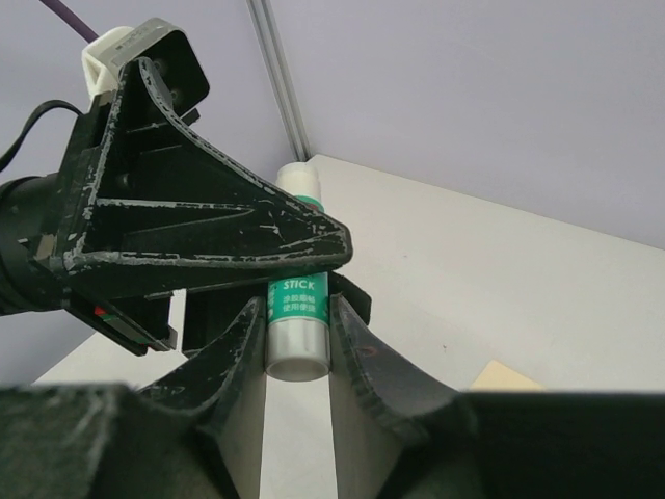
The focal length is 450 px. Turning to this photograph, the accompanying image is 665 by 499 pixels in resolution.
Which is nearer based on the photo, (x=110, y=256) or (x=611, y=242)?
(x=110, y=256)

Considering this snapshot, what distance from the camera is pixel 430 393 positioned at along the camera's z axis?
7.3 cm

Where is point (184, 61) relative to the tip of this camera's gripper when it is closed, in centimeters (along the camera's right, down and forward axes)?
(-6.7, -11.8, 8.3)

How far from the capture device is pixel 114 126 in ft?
0.521

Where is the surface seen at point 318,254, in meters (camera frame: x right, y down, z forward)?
(-0.004, 0.001, 0.136)

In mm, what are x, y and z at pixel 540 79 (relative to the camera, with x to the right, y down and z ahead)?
(265, -217, 589)

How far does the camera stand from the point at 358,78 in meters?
0.780

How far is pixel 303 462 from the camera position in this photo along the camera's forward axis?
0.512 m

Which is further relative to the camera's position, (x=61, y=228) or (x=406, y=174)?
(x=406, y=174)

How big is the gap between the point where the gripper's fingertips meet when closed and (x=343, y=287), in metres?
0.033

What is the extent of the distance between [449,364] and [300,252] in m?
0.479

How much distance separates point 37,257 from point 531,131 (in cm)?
65.0

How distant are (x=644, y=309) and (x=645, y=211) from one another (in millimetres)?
133

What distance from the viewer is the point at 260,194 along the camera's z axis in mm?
149

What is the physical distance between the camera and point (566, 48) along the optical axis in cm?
54.6

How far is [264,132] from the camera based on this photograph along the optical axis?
92.7cm

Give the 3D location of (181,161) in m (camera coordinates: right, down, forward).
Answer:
(-0.056, -0.032, 0.162)

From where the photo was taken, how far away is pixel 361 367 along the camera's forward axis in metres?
0.088

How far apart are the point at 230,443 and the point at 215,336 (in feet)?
0.379

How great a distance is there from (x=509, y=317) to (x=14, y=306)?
56.0cm

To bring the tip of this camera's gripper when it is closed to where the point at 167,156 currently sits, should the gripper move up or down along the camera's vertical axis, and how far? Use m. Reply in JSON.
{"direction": "up", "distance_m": 0.054}

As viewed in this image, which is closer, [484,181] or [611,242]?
[611,242]

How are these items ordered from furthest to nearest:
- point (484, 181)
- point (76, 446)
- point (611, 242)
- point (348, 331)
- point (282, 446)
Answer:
point (484, 181), point (611, 242), point (282, 446), point (348, 331), point (76, 446)

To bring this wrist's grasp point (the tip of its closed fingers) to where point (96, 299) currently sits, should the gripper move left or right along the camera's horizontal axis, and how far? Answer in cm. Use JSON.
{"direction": "left", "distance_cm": 6.9}

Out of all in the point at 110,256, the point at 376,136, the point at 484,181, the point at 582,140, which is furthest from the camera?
the point at 376,136

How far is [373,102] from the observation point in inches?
31.29

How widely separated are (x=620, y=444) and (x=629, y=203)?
704 mm
